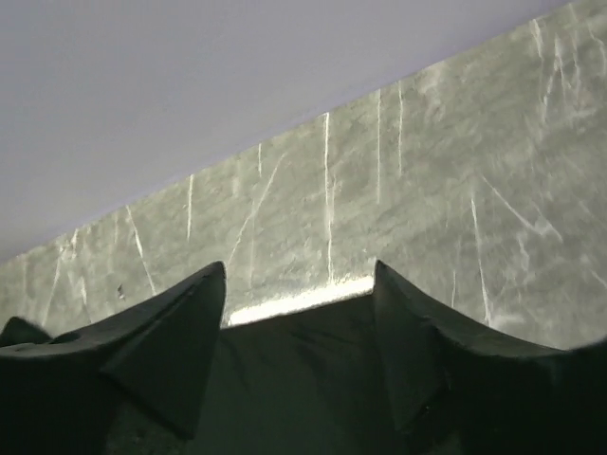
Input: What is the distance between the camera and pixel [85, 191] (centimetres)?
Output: 35.4 cm.
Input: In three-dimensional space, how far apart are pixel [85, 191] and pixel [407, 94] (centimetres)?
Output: 30.6 cm.
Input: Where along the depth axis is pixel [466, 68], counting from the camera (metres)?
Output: 0.275 m.
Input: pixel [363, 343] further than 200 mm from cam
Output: Yes.
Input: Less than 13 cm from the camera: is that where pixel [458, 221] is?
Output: No.
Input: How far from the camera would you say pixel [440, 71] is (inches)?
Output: 11.1 in.
